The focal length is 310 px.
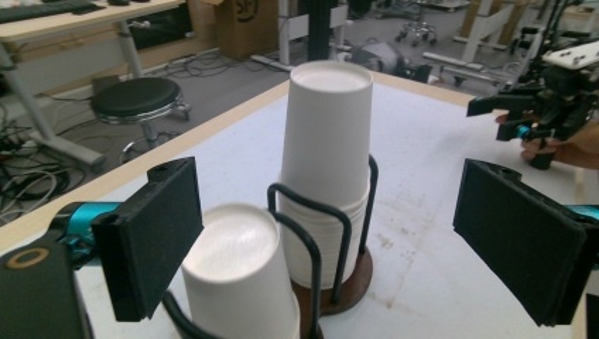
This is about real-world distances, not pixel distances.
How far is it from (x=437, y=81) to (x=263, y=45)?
1.435 m

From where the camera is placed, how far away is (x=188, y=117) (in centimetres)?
177.2

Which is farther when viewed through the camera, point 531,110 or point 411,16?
point 411,16

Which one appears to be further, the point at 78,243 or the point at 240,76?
the point at 240,76

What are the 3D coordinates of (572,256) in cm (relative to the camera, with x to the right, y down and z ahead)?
(5.6, 1.8, 6.2)

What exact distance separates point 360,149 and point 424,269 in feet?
0.600

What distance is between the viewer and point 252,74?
229.5 cm

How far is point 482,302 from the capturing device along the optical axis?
289mm

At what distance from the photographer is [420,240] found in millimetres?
347

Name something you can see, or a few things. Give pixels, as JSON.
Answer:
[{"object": "dark wire holder", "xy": [341, 264]}]

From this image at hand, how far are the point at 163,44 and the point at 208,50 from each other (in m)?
0.411

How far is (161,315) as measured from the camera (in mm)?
277

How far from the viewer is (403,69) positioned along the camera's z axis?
6.105 ft

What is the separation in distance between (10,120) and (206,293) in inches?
85.61

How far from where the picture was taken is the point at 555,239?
66 mm

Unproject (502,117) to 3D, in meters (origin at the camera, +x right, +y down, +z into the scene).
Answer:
(0.300, -0.076, 0.451)

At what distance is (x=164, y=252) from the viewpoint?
0.078 m
